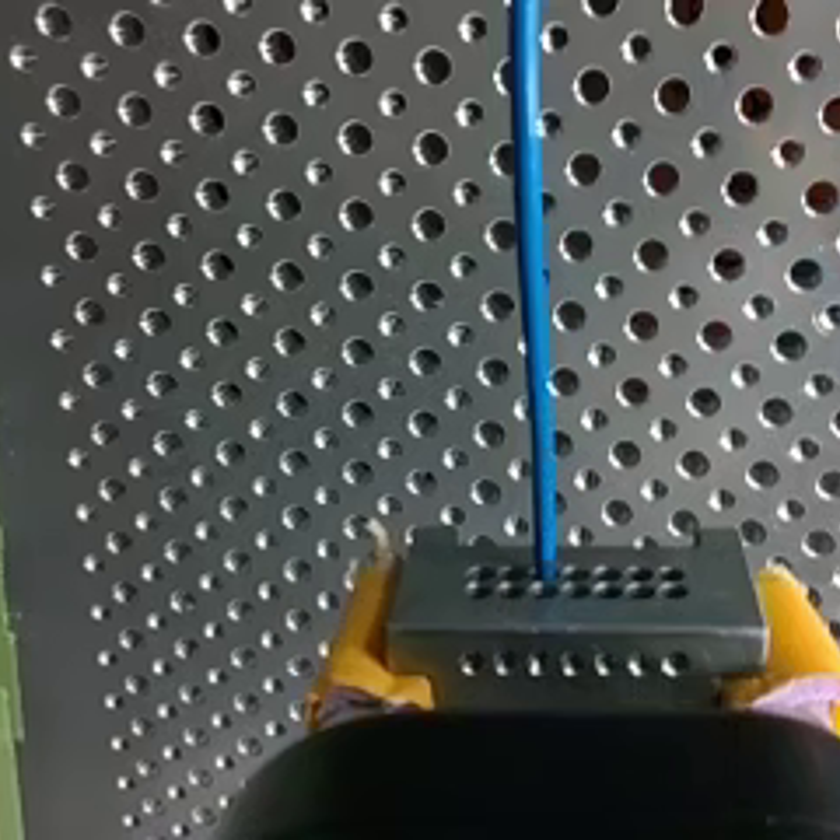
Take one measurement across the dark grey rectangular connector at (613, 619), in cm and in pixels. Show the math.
True size ≈ 4.1 cm
Edge pixels: (390, 619), (761, 619)
Size in pixels = 761 − 390 = 371 px
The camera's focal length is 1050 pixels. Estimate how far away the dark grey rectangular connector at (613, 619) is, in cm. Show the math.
Depth = focal length × true size / size in pixels = 1050 × 4.1 / 371 = 11.6 cm
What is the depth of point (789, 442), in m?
0.30
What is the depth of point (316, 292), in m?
0.30
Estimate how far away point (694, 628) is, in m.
0.11
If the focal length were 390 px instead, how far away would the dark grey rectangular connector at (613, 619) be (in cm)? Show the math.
Depth = focal length × true size / size in pixels = 390 × 4.1 / 371 = 4.3 cm
